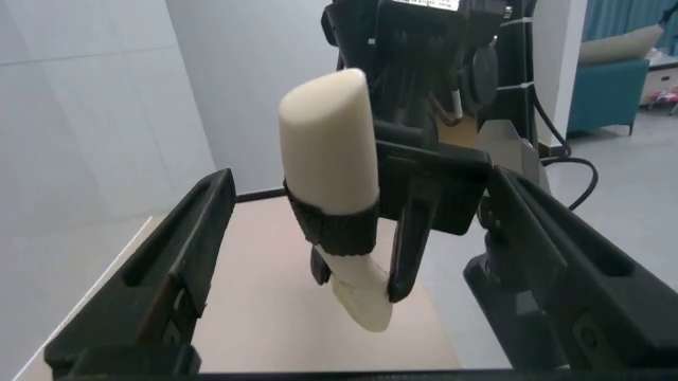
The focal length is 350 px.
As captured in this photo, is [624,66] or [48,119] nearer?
[48,119]

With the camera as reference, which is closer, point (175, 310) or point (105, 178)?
point (175, 310)

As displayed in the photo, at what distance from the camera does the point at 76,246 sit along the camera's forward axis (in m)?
0.65

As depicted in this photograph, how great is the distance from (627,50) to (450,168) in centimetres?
356.6

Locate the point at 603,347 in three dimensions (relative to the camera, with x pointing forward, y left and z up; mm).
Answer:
(72, -57, -33)

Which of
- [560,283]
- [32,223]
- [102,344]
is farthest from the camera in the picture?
[32,223]

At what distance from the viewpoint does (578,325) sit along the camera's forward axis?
0.08 m

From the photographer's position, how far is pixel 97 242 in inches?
28.10

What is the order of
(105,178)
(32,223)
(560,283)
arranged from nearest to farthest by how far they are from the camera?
(560,283) → (32,223) → (105,178)

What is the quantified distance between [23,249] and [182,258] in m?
0.65

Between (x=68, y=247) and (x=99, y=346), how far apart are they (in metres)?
0.73

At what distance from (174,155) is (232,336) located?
798 millimetres

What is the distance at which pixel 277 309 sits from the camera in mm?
556

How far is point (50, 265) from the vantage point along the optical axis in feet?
1.91

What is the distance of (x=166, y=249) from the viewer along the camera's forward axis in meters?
0.09

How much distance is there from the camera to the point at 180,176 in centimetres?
115.8

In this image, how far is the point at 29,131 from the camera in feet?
1.91

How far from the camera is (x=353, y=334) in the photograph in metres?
0.49

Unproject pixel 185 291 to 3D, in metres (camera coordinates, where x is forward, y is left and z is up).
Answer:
(0.086, 0.038, -0.024)

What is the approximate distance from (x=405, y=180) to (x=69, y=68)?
2.705 ft

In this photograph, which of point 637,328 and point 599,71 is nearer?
point 637,328

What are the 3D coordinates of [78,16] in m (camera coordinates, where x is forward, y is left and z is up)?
(0.752, 0.570, 0.394)

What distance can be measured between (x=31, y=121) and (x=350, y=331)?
644 mm
